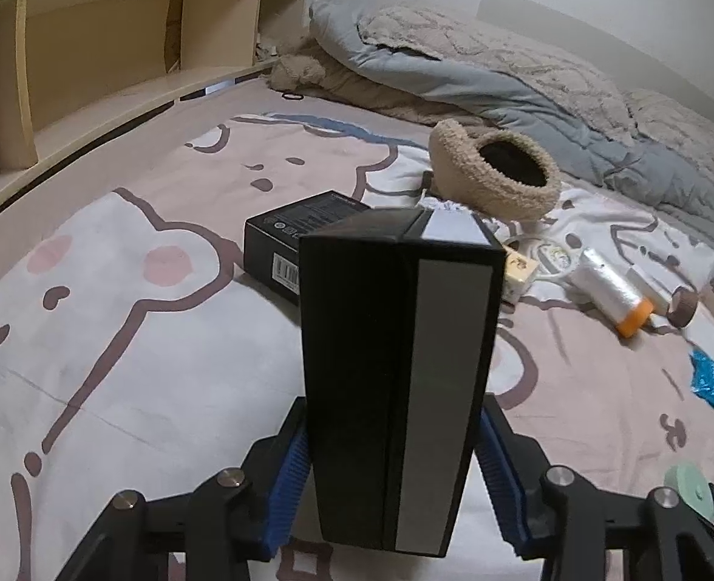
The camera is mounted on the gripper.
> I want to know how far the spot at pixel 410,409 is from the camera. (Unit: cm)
9.3
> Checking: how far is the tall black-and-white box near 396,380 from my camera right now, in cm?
9.3
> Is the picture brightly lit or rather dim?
Rather dim, with soft indoor light
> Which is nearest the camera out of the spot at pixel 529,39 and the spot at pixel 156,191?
spot at pixel 156,191
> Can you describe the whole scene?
A gripper with two dark fingers is around a tall black box with a pale stripe, above a bed sheet printed with cartoon animals. Behind it are another black box, a fuzzy beige item with a dark opening, and some small objects scattered to the right. Bunched-up bedding lies at the back, and a light wooden shelf stands at the upper left.
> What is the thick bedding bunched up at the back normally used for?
Keeping warm in bed
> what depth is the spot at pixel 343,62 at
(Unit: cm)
68.8
